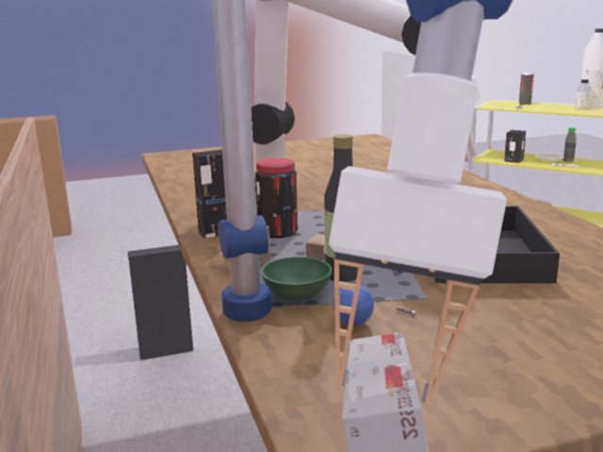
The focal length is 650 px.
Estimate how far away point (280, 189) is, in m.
1.21
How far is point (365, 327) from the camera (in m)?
0.90
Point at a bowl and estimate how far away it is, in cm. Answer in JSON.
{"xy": [296, 275], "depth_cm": 103.7}
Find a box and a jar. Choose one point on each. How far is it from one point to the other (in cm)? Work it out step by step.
Box: at (382, 397), depth ≈ 41.0 cm
Jar: at (277, 196), depth ≈ 121.3 cm
Difference in the image plane ≈ 19.0 cm
Depth difference = 121.3 - 41.0 = 80.3 cm
Total distance = √(difference in the image plane² + depth difference²) = √(19.0² + 80.3²) = 82.5 cm
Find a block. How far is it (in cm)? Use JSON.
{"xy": [316, 247], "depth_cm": 113.3}
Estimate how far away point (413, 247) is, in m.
0.46
